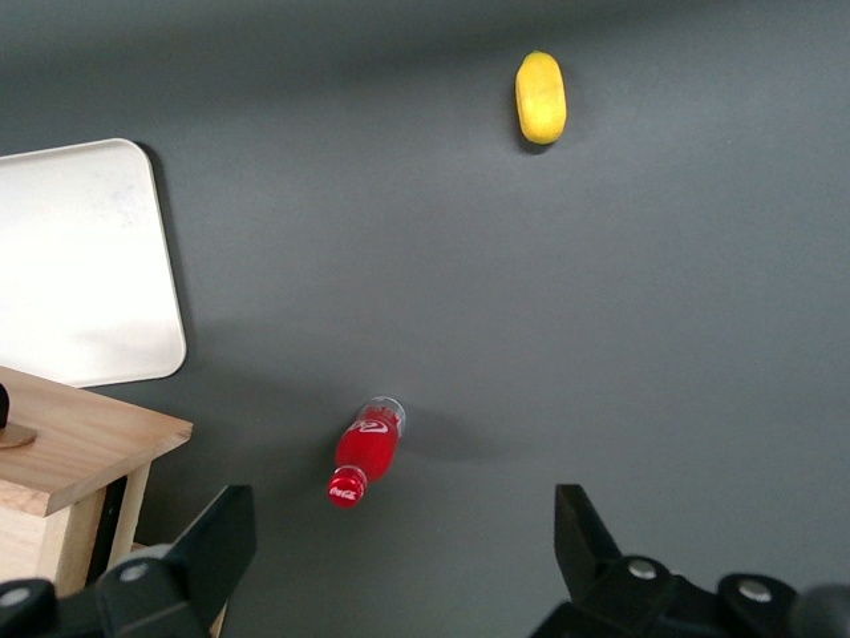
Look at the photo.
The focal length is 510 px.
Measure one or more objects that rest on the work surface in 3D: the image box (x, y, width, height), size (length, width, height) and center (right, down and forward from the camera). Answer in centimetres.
red Coca-Cola bottle: [328, 396, 77, 112]; [5.1, 4.6, 17.9]; [-5.2, 11.7, 50.5] cm

